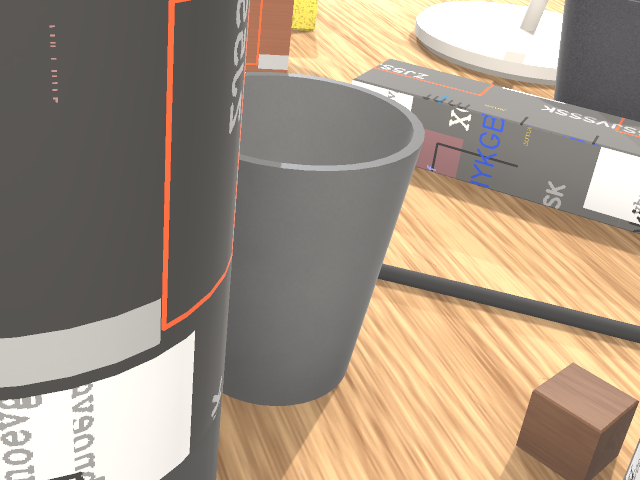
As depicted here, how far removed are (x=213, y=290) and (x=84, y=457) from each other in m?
0.037

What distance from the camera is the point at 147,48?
11.3 cm

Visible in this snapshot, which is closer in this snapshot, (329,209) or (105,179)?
(105,179)

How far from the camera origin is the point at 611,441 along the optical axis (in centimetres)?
22.4

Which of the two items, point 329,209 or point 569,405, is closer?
point 329,209

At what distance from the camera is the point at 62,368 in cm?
13.0

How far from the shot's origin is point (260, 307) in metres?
0.217

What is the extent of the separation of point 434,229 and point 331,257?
145mm

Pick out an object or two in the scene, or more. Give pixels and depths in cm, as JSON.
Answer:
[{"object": "cup", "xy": [310, 229], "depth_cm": 20.2}]

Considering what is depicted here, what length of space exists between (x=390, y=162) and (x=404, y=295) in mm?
107

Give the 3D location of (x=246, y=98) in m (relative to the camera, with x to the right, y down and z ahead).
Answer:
(-0.022, -0.043, 0.247)

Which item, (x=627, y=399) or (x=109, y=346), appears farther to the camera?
(x=627, y=399)

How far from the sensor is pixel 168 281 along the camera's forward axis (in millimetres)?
136

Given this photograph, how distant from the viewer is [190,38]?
0.119 m

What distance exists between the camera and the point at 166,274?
135 millimetres

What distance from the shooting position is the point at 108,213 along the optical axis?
0.121 meters

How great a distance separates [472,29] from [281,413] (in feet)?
1.353

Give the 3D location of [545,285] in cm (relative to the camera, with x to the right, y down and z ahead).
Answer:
(8.7, 1.8, 31.7)
